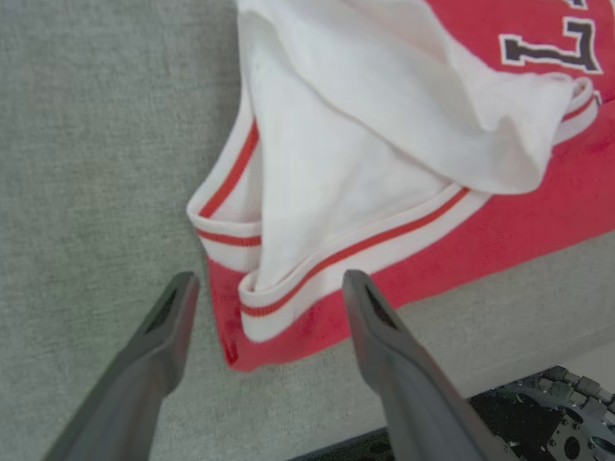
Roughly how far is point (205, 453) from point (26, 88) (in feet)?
0.438

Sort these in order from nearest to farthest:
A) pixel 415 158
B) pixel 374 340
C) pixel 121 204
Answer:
pixel 374 340, pixel 121 204, pixel 415 158

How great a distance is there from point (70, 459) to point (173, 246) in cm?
6.7

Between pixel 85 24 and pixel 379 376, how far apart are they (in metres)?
0.119

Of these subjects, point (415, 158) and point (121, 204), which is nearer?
point (121, 204)

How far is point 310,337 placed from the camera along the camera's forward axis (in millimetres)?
129

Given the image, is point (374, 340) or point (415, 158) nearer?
point (374, 340)

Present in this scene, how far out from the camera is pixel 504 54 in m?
0.149

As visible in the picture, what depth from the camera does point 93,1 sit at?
0.307 feet

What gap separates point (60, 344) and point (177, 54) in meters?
0.094

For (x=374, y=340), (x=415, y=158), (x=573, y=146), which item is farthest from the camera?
(x=573, y=146)

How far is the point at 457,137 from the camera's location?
5.03 inches

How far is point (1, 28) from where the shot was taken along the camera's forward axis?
8.5cm

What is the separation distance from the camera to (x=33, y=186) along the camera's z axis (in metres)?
0.091

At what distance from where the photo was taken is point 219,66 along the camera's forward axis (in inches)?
4.24

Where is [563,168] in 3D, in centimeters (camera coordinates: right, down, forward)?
(10.7, -2.7, 16.4)

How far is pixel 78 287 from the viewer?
99 mm

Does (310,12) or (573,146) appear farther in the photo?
(573,146)

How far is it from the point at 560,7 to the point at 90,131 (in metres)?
0.192

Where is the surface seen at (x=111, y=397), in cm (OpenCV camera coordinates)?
(-3.6, 3.0, 6.1)

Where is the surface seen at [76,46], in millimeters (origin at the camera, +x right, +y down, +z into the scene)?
(-64, -52, 91)

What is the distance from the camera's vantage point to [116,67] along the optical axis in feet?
0.313
